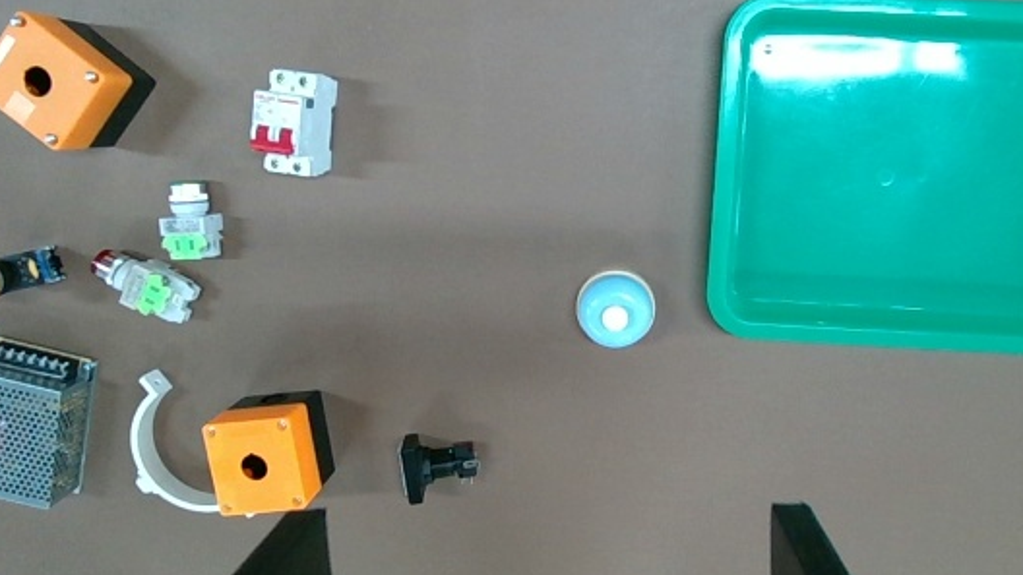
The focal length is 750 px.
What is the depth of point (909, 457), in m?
0.629
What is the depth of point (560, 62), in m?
0.588
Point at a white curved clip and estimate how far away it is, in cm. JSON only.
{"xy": [154, 481], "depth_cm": 64.2}
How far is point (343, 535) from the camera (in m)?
0.666
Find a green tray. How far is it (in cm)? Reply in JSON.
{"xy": [940, 165], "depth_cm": 58.7}
